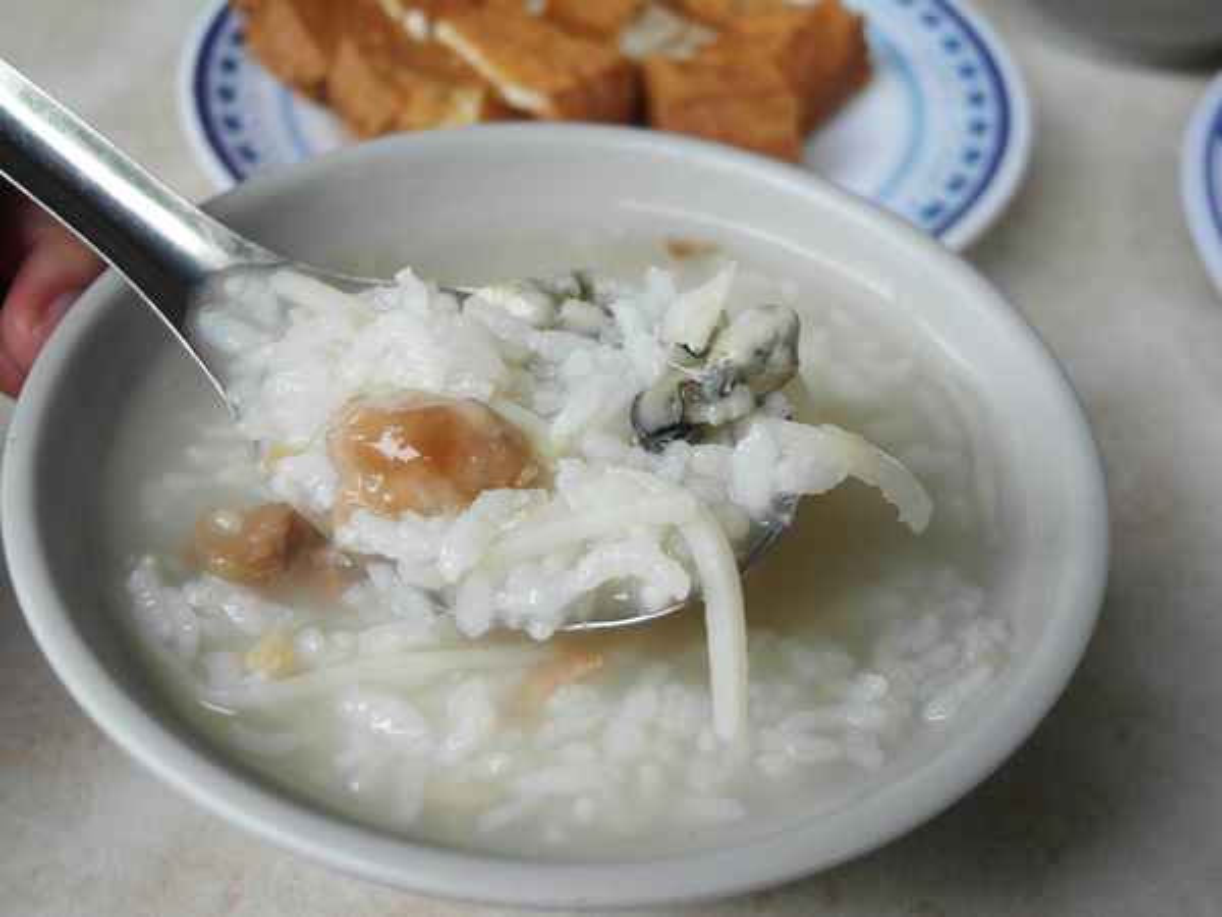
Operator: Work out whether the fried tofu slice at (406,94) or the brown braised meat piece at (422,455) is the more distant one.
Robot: Measured from the camera, the farther of the fried tofu slice at (406,94) and the brown braised meat piece at (422,455) is the fried tofu slice.
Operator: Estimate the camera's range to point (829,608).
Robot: Looking through the camera, point (829,608) is about 28.5 cm away.
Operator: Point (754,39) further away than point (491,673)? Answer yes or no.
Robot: Yes
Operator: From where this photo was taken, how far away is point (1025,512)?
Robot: Measured from the camera, point (1025,512) is 28.9 cm away.
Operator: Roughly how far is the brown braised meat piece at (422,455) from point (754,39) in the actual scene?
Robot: The estimated distance from point (754,39) to the brown braised meat piece at (422,455) is 18.3 cm.
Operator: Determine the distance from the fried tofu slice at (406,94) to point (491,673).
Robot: A string stretched from the fried tofu slice at (406,94) to point (491,673) would measure 15.6 cm.
